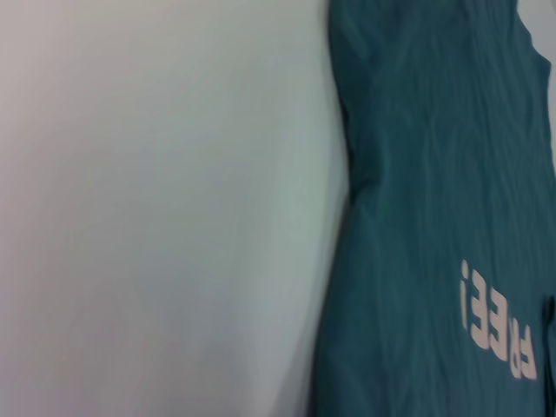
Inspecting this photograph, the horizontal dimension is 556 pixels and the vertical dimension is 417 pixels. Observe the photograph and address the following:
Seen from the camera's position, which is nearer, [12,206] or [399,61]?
[12,206]

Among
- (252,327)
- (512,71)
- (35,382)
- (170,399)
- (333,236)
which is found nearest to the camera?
(35,382)

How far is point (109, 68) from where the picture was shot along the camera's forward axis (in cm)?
16.6

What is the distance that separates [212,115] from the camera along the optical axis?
201mm

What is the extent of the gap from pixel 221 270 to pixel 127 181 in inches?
1.89

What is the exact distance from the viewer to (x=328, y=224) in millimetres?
253

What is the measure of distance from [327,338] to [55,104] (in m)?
0.146

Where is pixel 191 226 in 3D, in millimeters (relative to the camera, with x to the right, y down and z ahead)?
(-28, 5, 182)

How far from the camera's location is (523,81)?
653 mm

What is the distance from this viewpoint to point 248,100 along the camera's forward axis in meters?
0.221

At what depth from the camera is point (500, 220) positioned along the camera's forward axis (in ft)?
1.554

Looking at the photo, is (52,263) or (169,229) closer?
(52,263)

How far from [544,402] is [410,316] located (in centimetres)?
27.9

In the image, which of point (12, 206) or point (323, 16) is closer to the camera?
point (12, 206)

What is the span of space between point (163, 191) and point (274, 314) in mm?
69

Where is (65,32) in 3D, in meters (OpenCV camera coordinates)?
(-0.060, -0.052, 0.156)

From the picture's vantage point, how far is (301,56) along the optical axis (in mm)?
261

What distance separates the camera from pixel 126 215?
0.161m

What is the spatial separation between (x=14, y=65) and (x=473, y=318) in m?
0.336

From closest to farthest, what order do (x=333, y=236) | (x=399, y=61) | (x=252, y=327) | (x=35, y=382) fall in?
(x=35, y=382) → (x=252, y=327) → (x=333, y=236) → (x=399, y=61)

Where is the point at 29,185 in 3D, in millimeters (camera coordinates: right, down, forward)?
(-63, -7, 139)

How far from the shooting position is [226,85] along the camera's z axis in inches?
8.31

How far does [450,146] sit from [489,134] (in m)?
0.116
